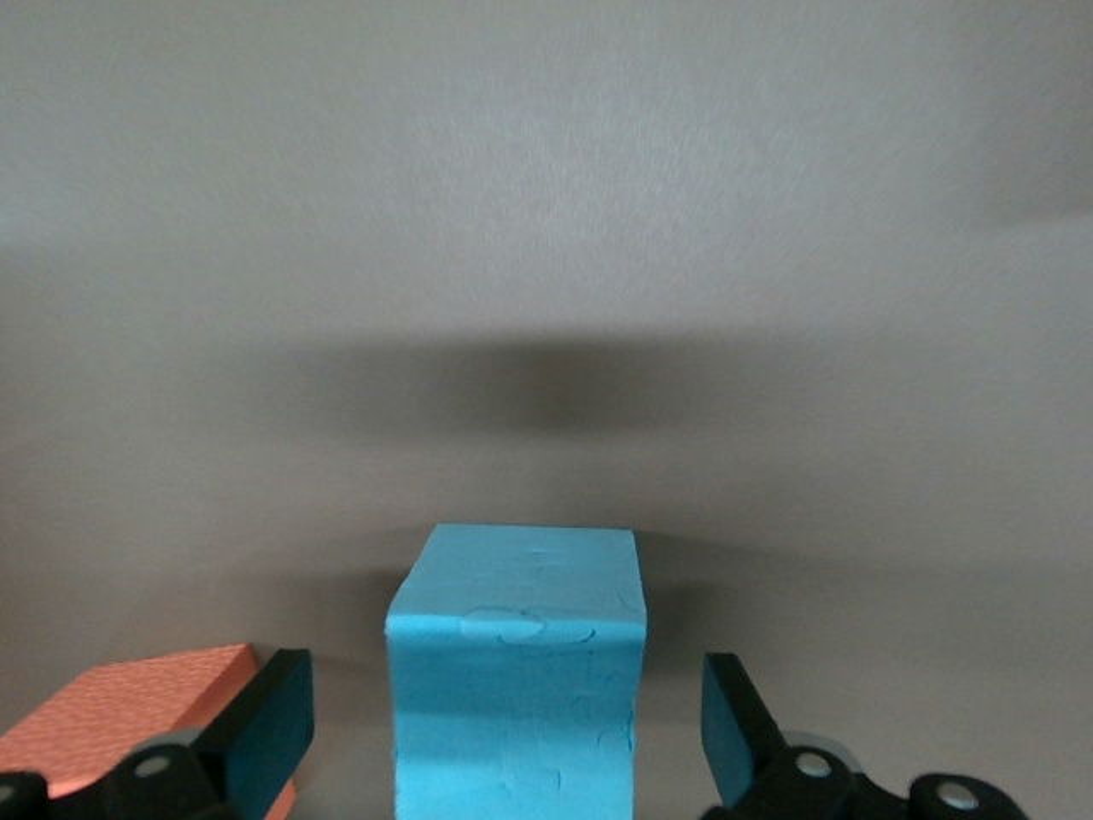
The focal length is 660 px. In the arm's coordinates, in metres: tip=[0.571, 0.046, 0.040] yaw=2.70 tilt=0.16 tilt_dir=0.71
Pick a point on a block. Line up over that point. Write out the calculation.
Block: pixel (514, 622)
Going straight down, the gripper lands at: (510, 667)
Error right in the picture ≈ 0.003 m
Error up in the picture ≈ 0.018 m
Picture right, in the arm's axes = (cos(yaw), sin(yaw)) = (cos(2.70), sin(2.70)) = (-0.904, 0.427)
Picture up, in the arm's axes = (-sin(yaw), cos(yaw)) = (-0.427, -0.904)
Move = error right × picture right + error up × picture up = 0.003 × (-0.904, 0.427) + 0.018 × (-0.427, -0.904) = (-0.010, -0.015) m
Target = tip + move = (0.571, 0.046) + (-0.010, -0.015) = (0.561, 0.031) m
Distance to move = √((-0.010)² + (-0.015)²) = 0.018 m
Already lined up (within 0.02 m)? 0.018 < 0.02, so yes
